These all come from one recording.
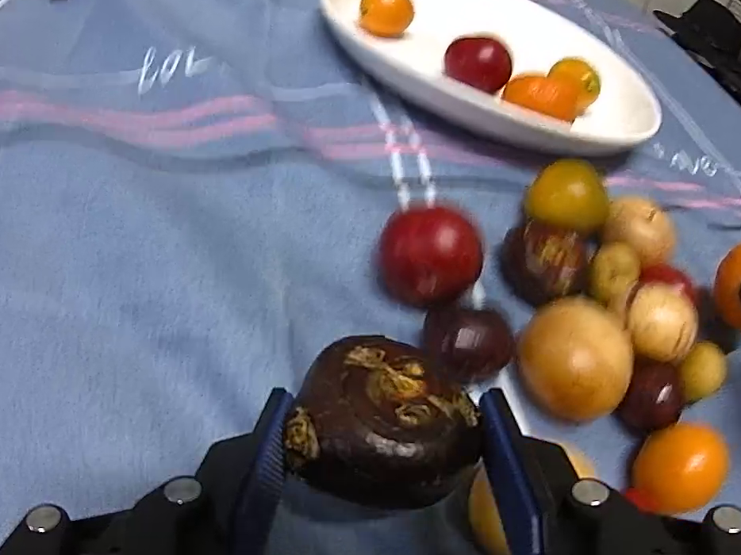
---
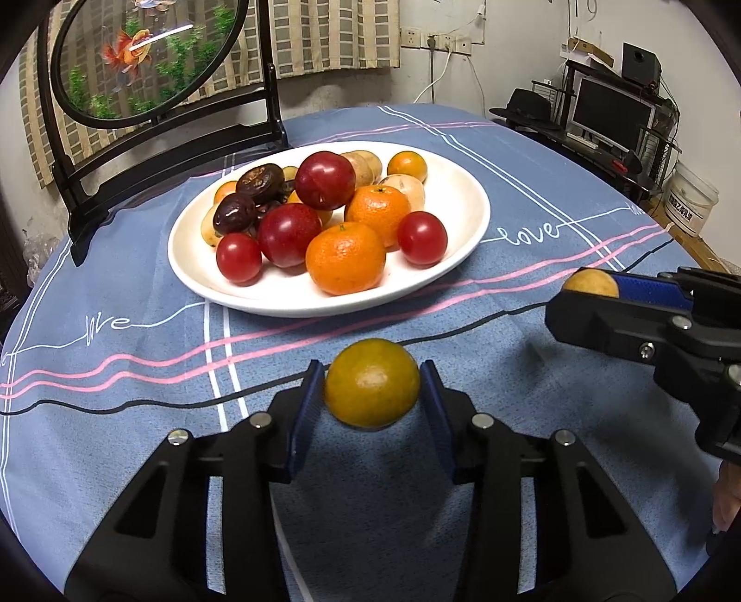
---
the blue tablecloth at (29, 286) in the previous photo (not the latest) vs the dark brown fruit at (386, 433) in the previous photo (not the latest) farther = blue tablecloth
